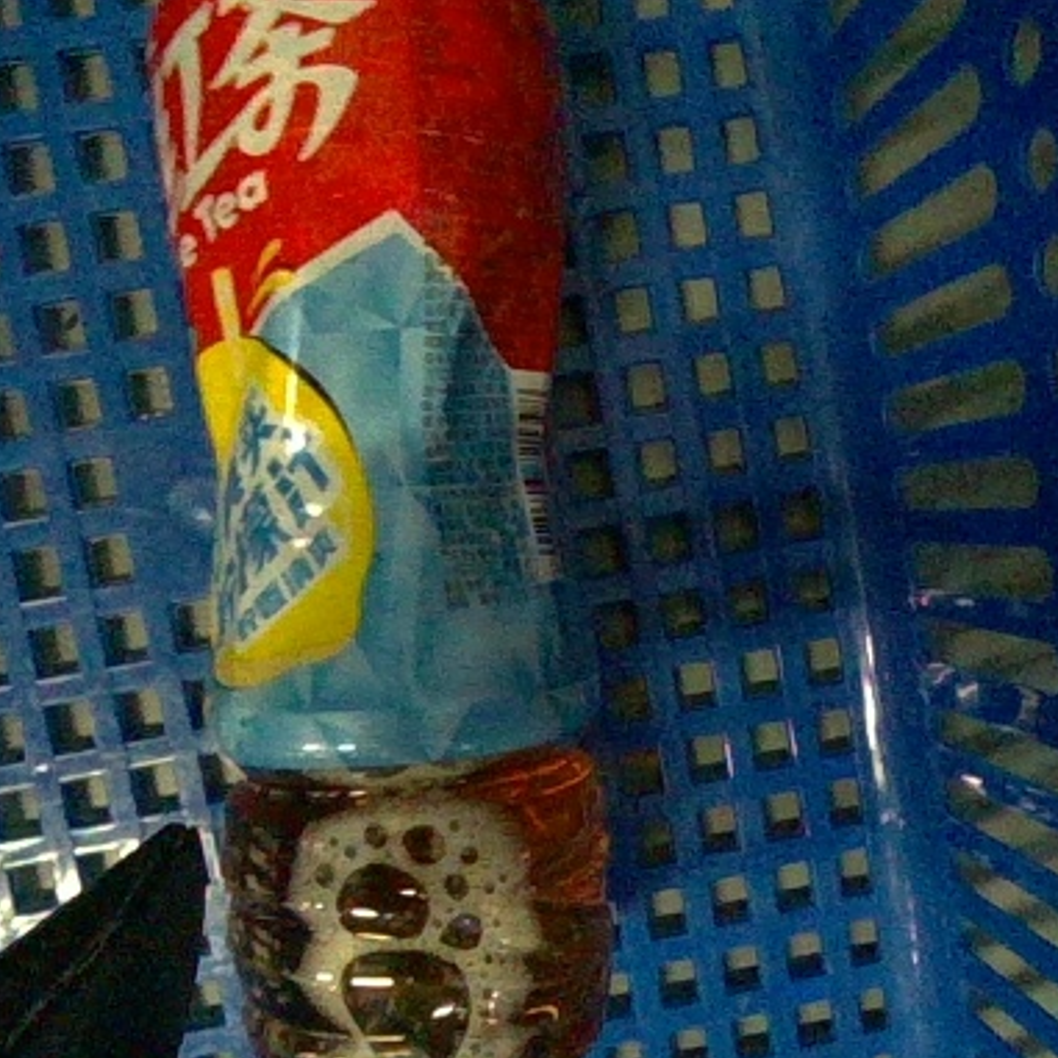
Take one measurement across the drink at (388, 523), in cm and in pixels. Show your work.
Actual span ≈ 4.9 cm
Edge pixels: (219, 539), (545, 509)
Apparent span = √((545 - 219)² + (539 - 509)²) = 327 px
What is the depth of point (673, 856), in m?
0.220
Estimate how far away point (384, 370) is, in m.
0.153
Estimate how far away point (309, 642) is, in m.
0.154
